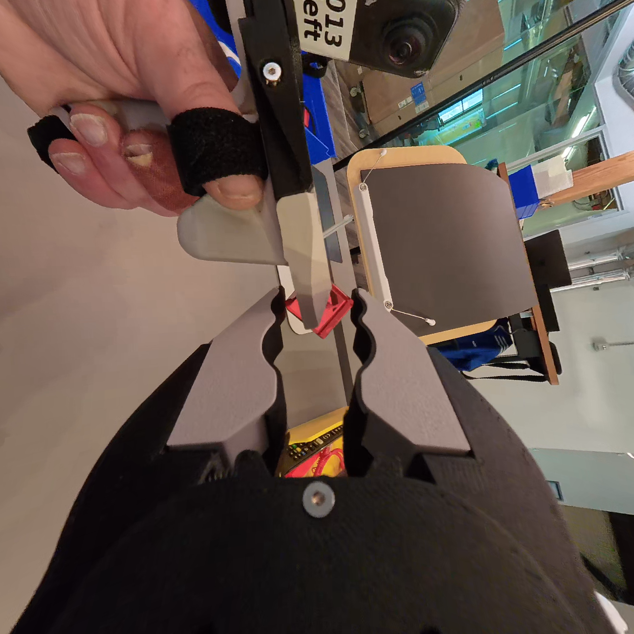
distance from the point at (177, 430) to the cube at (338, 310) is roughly 9.0 centimeters
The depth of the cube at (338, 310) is 13.7 centimeters.
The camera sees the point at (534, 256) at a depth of 156.7 centimeters.
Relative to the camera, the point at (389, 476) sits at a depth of 5.6 centimeters.
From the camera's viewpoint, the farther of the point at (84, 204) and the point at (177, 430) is the point at (84, 204).
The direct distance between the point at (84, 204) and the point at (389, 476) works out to 34.5 centimeters.
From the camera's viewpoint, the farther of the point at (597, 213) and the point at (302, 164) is the point at (597, 213).
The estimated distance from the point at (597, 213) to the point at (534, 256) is 265.0 centimeters.
